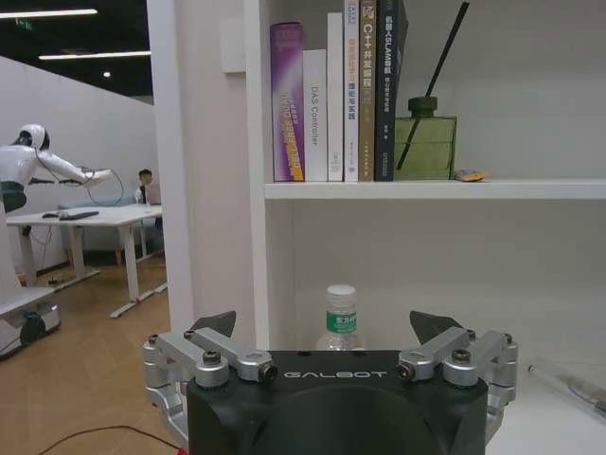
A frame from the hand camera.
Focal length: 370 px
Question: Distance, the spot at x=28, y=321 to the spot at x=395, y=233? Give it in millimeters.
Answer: Close to 2609 mm.

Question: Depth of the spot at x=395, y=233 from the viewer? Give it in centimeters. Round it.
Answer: It's about 69 cm away.

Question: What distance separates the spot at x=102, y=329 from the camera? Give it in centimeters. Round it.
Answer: Its depth is about 261 cm.

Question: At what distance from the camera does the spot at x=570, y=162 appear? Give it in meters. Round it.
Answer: It's 0.63 m away.

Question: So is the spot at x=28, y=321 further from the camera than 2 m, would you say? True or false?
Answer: True.

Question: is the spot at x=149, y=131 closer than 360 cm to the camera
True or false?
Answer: False.

